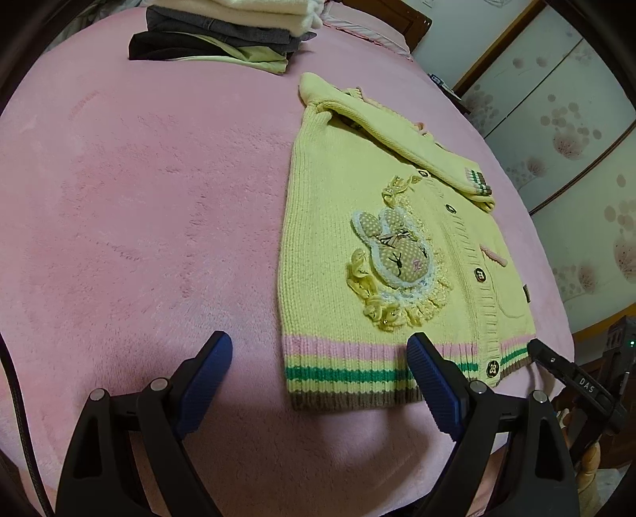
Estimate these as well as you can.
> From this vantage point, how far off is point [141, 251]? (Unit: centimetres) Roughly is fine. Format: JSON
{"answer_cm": 9}
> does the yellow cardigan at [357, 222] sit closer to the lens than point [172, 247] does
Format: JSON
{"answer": false}
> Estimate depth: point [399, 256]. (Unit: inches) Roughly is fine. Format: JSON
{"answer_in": 5}
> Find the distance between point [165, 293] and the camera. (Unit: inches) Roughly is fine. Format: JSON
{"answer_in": 3}
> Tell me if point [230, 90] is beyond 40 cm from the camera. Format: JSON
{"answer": false}
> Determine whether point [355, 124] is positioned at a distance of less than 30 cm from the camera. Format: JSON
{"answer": true}
